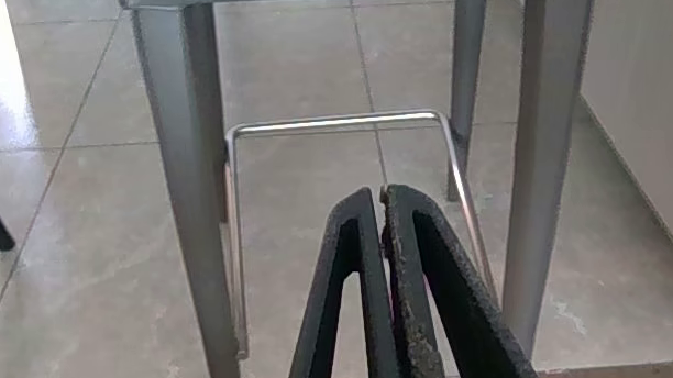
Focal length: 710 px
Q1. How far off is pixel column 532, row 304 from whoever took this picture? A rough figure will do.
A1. Approximately 76 cm.

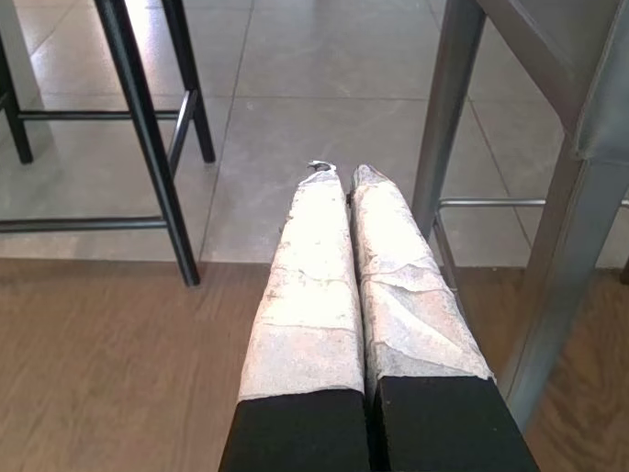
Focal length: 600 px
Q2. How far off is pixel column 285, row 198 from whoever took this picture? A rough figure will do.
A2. Approximately 122 cm.

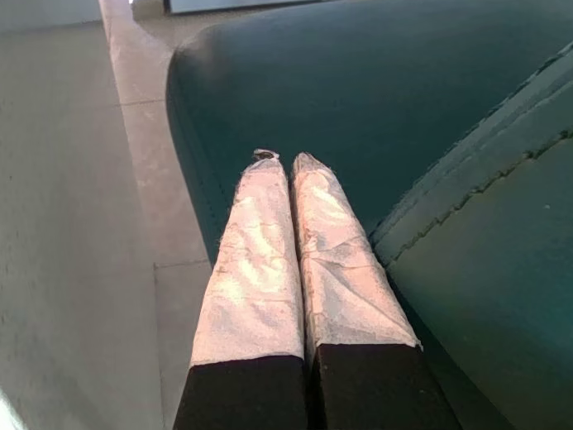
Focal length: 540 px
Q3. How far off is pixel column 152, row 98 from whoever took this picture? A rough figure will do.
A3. Approximately 147 cm.

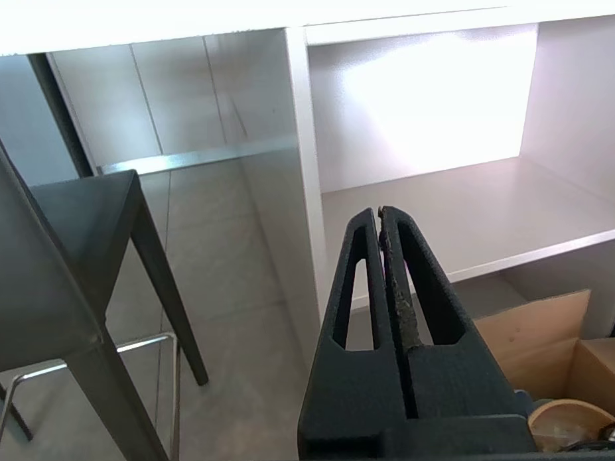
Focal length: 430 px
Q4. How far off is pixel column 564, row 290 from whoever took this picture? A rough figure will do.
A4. Approximately 88 cm.

